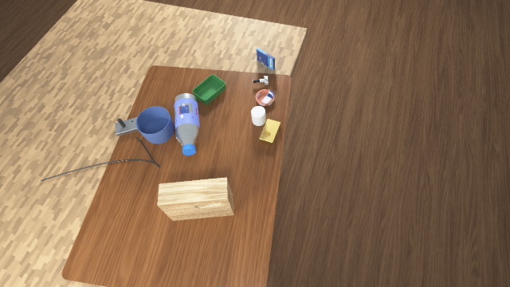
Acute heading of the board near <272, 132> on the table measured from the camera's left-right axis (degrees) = 69°
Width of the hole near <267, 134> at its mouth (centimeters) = 1.7 cm
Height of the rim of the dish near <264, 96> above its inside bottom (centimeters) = 0.7 cm
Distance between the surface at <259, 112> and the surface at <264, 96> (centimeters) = 8.4 cm
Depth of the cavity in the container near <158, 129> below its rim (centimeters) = 4.3 cm
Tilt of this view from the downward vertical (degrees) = 30°
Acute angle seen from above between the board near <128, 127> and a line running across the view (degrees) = 17°
